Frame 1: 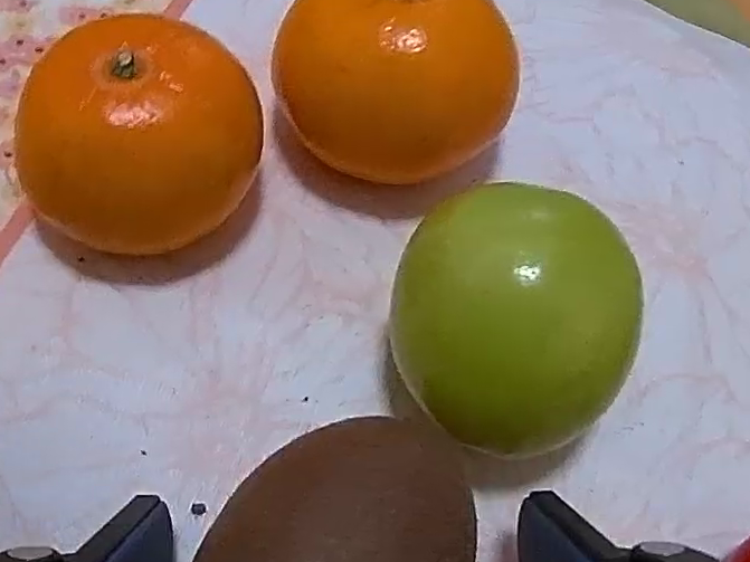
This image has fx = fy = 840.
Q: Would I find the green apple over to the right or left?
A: right
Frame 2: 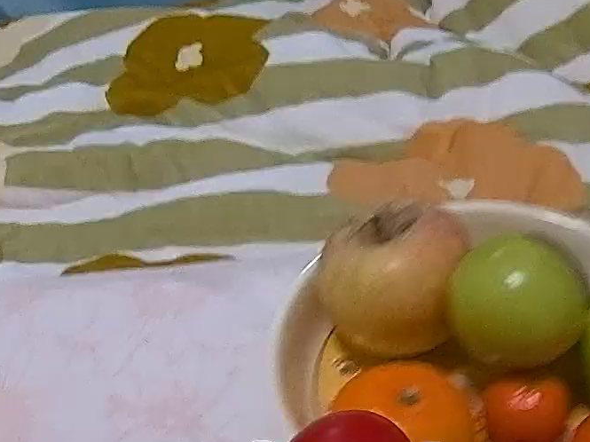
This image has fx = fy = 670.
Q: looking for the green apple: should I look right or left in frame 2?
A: right
